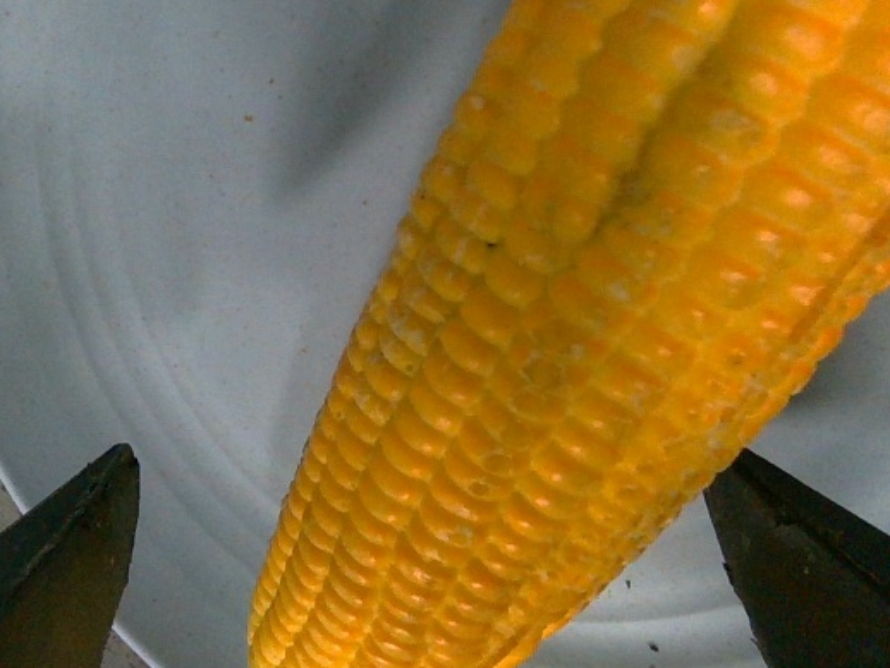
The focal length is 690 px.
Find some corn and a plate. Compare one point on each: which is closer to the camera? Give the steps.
Corn: pixel (662, 203), depth ≈ 6.1 cm
Plate: pixel (169, 102), depth ≈ 13.0 cm
Comparison: 6.1 < 13.0
Closer: corn
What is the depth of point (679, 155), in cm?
6.0
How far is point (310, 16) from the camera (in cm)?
11.5
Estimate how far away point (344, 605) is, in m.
0.092
